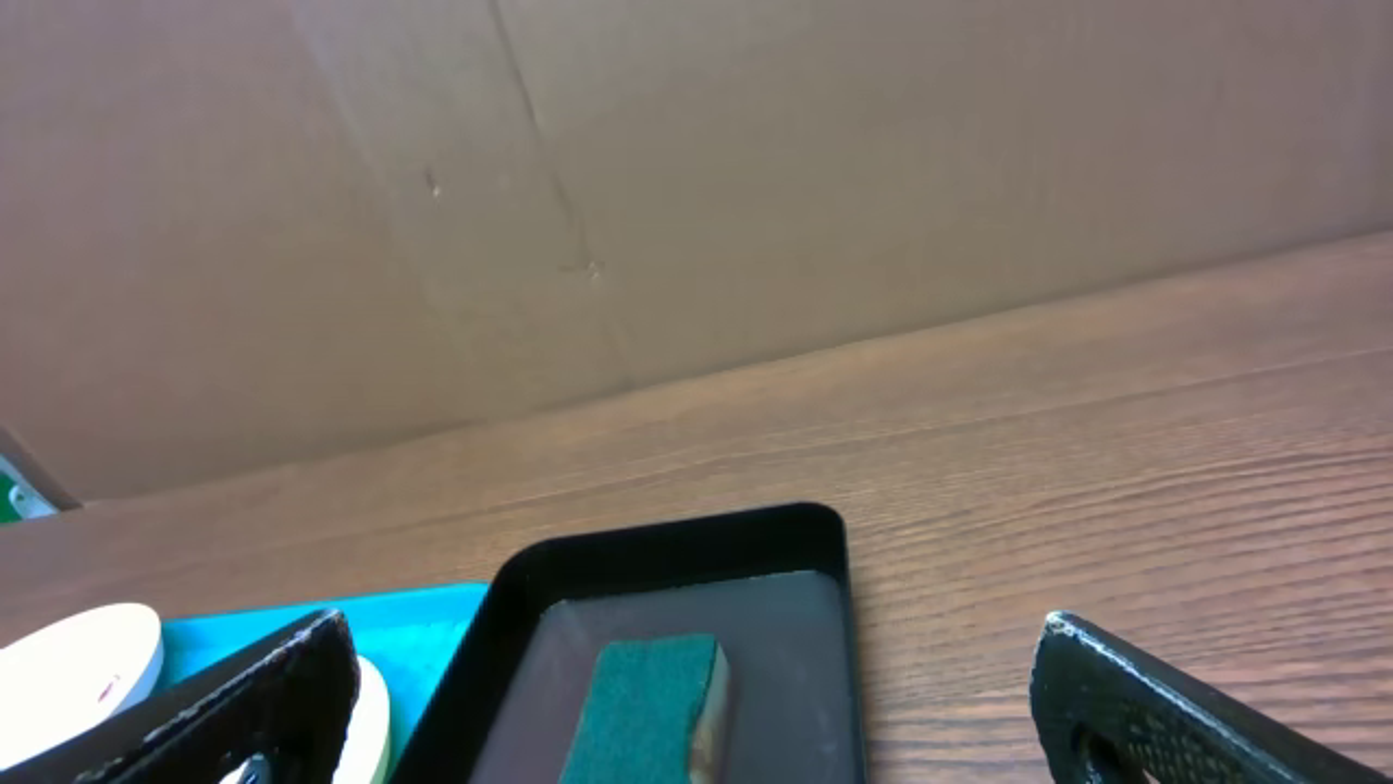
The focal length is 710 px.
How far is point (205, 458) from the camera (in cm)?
76.2
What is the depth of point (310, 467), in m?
0.71
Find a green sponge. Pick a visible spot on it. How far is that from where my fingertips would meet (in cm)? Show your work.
Where the fingertips would meet: pixel (688, 648), depth ≈ 9.5 cm
Green sponge: pixel (649, 737), depth ≈ 27.1 cm
Forward = object depth − fingertip depth = 27.1 − 9.5 = 17.6 cm
Right of the fingertips ≈ -1.5 cm
Down from the fingertips ≈ 9.9 cm
Distance = √(forward² + right² + down²) = √(17.6² + (-1.5)² + 9.9²) = 20.2 cm
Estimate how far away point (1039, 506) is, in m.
0.37
